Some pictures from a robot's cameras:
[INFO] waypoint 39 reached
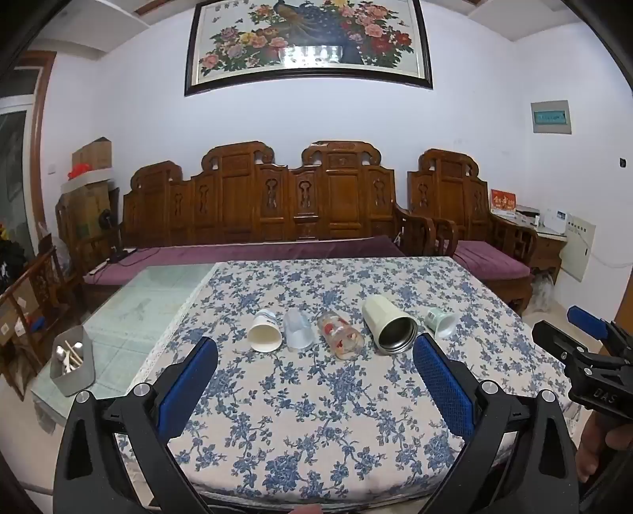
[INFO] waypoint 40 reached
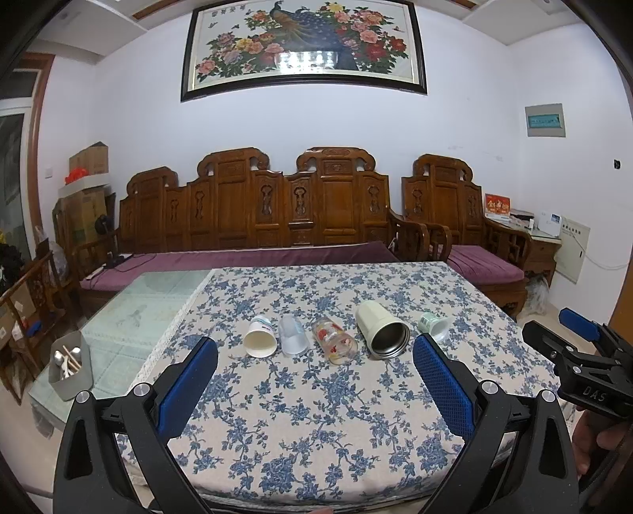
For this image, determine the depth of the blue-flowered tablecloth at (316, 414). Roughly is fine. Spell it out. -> Three hundred fifty-five millimetres
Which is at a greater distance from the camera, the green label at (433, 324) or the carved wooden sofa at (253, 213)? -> The carved wooden sofa
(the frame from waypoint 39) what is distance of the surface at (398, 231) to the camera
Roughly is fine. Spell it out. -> One thousand four hundred seventy-one millimetres
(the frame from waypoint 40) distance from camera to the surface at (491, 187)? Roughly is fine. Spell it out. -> One thousand five hundred sixteen millimetres
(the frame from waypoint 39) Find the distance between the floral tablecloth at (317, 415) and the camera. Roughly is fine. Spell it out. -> Three hundred forty-two millimetres
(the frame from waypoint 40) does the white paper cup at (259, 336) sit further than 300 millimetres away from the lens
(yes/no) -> Yes
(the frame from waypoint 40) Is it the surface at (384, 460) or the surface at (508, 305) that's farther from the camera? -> The surface at (508, 305)
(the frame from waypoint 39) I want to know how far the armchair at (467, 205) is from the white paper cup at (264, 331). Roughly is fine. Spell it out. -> One thousand seven hundred twenty millimetres
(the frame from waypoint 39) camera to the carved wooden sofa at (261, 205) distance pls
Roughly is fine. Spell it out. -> One thousand five hundred forty millimetres
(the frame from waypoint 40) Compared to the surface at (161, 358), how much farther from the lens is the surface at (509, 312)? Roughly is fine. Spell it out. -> Six hundred ninety-nine millimetres
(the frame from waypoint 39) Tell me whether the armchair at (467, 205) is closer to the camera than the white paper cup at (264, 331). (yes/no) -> No
